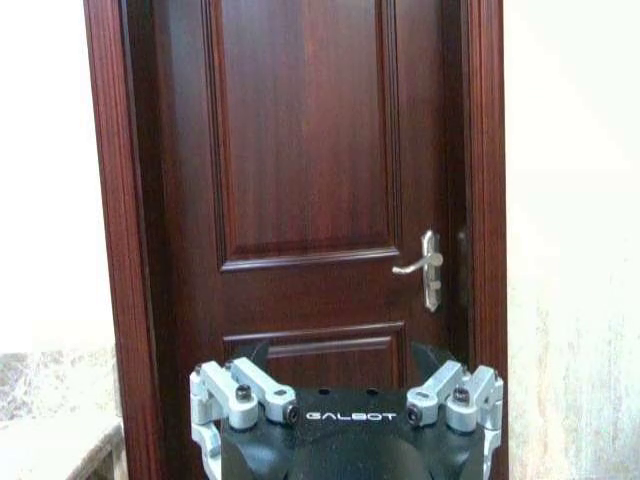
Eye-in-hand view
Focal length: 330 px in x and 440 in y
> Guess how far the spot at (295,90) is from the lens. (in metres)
~0.761 metres.
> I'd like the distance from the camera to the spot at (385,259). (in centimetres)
~77.8 centimetres.
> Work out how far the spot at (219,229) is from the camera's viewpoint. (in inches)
~30.5 inches.
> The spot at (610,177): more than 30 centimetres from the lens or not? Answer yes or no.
Yes.
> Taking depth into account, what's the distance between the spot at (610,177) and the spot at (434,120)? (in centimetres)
~36.8 centimetres.
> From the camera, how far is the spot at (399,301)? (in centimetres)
~78.2 centimetres.
